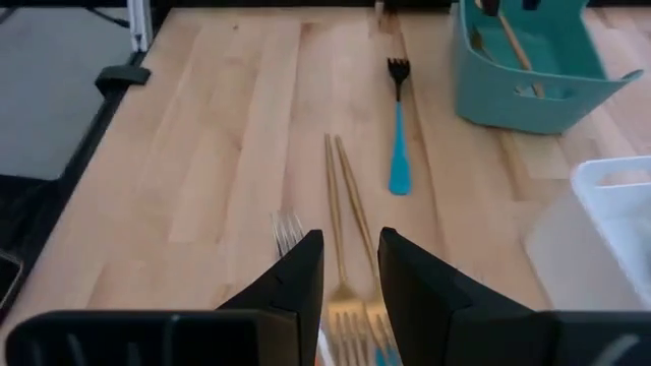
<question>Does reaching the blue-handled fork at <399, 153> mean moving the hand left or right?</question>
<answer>right</answer>
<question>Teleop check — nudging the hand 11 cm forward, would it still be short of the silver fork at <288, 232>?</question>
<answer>yes</answer>
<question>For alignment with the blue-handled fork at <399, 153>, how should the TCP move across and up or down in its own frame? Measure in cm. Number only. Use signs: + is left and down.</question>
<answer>-6.3, +2.9</answer>
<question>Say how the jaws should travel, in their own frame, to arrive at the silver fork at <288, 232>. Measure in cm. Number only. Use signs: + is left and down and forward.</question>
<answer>+4.1, +7.9, +15.0</answer>
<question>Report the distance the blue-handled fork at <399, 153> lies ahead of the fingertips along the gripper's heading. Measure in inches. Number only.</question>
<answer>8.6</answer>
